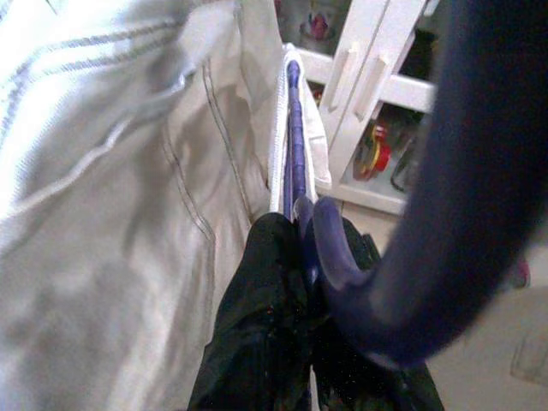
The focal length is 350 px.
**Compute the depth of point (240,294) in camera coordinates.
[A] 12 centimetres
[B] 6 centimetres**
B

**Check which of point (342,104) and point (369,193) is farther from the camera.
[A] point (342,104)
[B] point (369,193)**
B

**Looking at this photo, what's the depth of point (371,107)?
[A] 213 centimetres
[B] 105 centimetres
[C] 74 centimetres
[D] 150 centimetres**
C

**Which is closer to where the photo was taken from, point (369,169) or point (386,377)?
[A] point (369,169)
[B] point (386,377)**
B

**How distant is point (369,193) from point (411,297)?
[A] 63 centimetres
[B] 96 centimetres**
B

